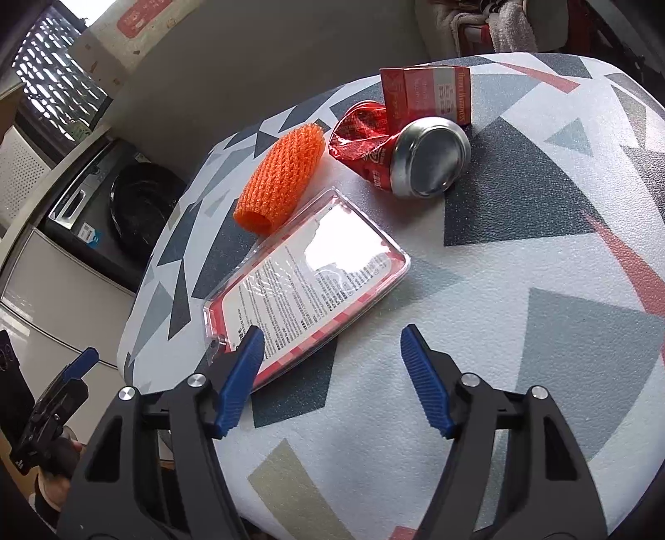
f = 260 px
How far into the scene is the spot at pixel 149,371, counting from the camera? [cm]
around 25.0 cm
How far into the scene is the spot at pixel 516,141, counting from the camera? [cm]
around 14.9 cm
How far into the scene is the spot at pixel 271,193, counting from the camera? [cm]
around 20.9 cm
How far into the scene is the spot at pixel 259,230, counting from the camera? [cm]
around 22.4 cm
How far into the scene is the spot at pixel 263,416, counting from the camera? [cm]
around 14.8 cm
How far into the scene is the spot at pixel 156,353, counting from the camera? [cm]
around 25.9 cm
What distance is there between the spot at pixel 516,141 and the spot at pixel 259,230? [cm]
around 23.8 cm
